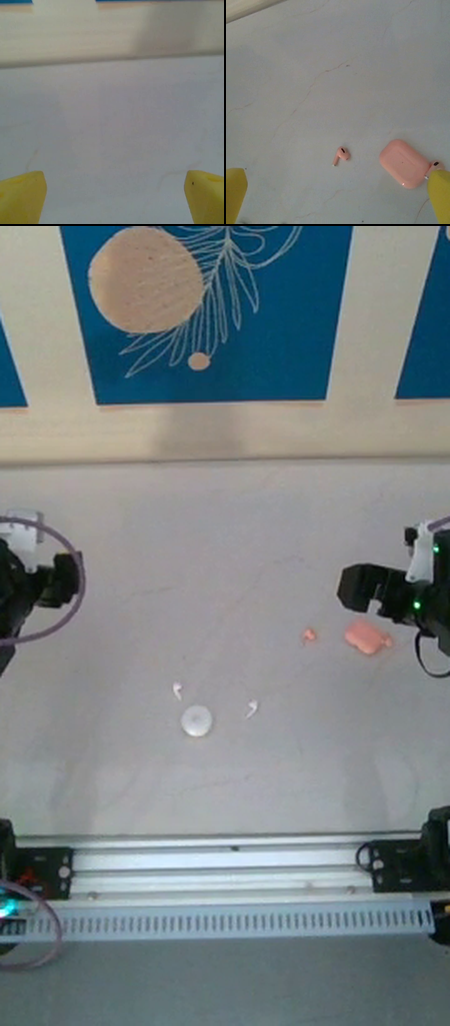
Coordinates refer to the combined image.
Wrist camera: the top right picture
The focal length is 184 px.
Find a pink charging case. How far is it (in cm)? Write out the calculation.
Location: (404, 163)
Edge pixels: (394, 178), (415, 149)
Size in pixels = sqrt((415 - 394)**2 + (178 - 149)**2) = 36 px
Physical size ~ 4.6 cm
Depth = focal length * physical size / size in pixels = 184 * 4.6 / 36 = 23.5 cm
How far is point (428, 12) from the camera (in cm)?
29.8
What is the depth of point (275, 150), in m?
0.344
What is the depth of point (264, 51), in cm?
44.8
